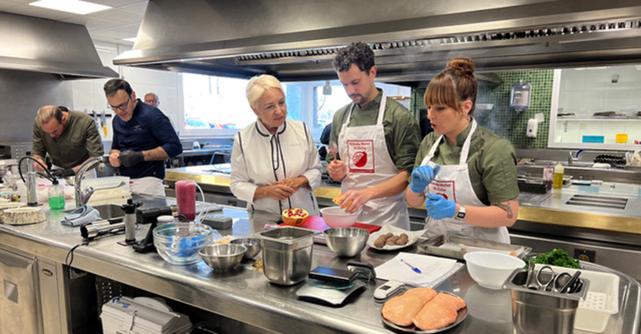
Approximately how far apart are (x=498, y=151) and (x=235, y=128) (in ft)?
28.2

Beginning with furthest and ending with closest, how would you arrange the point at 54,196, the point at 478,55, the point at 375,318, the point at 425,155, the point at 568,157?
the point at 568,157 → the point at 478,55 → the point at 54,196 → the point at 425,155 → the point at 375,318

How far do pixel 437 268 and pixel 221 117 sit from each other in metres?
8.63

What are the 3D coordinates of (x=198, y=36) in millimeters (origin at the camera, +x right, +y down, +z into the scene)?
(-993, -1064, 3418)

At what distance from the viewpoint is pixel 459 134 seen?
2.03 meters

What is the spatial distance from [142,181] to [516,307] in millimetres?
3425

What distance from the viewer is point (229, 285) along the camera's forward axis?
1.51 meters

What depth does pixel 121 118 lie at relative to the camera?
12.2ft

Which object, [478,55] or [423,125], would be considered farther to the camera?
[423,125]

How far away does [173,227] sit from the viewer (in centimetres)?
191

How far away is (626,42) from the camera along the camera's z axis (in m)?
3.10

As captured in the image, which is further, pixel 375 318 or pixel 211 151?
pixel 211 151

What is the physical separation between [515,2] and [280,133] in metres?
1.46

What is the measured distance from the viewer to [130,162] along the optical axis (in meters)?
3.52

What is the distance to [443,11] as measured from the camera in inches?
90.6

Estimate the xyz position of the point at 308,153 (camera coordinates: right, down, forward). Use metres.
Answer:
(-0.08, -0.08, 2.63)

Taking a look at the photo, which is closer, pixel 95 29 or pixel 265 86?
pixel 265 86

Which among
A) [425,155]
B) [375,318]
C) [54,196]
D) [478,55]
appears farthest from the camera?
[478,55]

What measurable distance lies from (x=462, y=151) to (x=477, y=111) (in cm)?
475

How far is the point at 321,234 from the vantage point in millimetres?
2021

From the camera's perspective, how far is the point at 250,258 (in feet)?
5.78

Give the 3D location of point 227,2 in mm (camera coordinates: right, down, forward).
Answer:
(-728, -1287, 3293)

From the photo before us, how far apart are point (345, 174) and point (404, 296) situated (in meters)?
1.39
